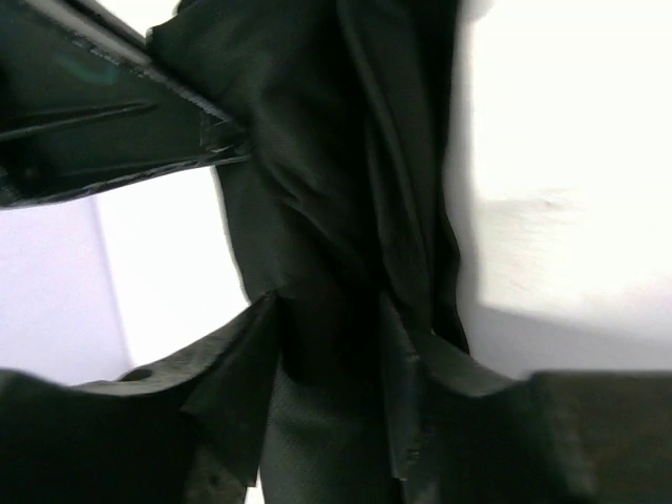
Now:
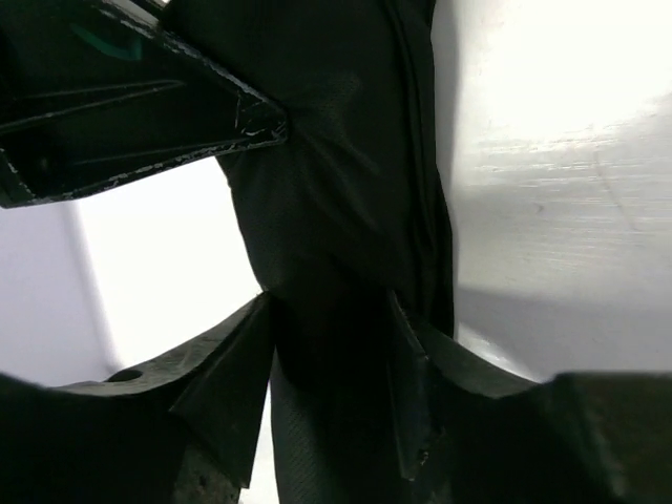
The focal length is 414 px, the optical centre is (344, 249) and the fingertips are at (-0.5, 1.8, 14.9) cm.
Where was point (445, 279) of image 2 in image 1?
[448, 284]
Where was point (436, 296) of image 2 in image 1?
[434, 300]
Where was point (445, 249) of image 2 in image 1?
[452, 253]
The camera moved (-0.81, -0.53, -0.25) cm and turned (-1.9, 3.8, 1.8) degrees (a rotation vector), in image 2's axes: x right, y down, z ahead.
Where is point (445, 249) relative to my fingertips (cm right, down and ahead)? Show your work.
Match in image 1: (452, 253)
Lens distortion: small
Without the rotation = (452, 253) rotated by (1.9, -3.8, -1.8) degrees = (423, 236)
Shift in x = 423 - 445 = -22 px
Pixels from centre = 423 - 344 = 79 px
Depth = (focal length * move right - pixels from centre * move ahead) / shift = (414 * (-0.81) - 79 * (-0.25)) / (-22) = (-335.34 - (-19.75)) / (-22) = -315.59 / (-22) = 14.3 cm
Right of the camera = (x - centre x) * depth / focal length = (445 - 344) * 14.3 / 414 = 3.5 cm
Down from the camera = (y - centre y) * depth / focal length = (249 - 249) * 14.3 / 414 = 0.0 cm
Offset = (right, down, depth) - fingertips = (3.5, 0.0, 14.3) - (-0.5, 1.8, 14.9) = (4.0, -1.8, -0.6) cm
Would closing now pinch that exact spot? maybe
